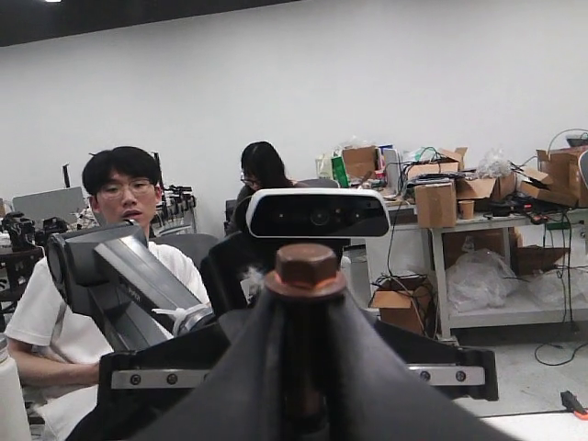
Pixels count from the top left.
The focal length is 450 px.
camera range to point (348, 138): 346 cm.
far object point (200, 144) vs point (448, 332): Point (200, 144).
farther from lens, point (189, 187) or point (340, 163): Point (189, 187).
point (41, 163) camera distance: 366 cm.
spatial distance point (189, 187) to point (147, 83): 86 cm.
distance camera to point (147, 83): 354 cm.
